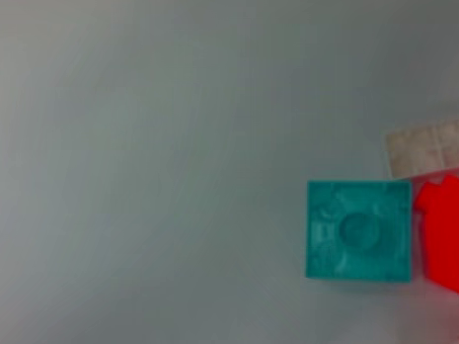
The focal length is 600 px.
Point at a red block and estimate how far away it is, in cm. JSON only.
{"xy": [455, 205], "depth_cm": 18.3}
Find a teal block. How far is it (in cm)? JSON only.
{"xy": [358, 219], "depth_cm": 19.2}
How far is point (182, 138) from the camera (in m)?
0.22
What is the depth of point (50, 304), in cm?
22.5
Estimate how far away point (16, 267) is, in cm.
23.0
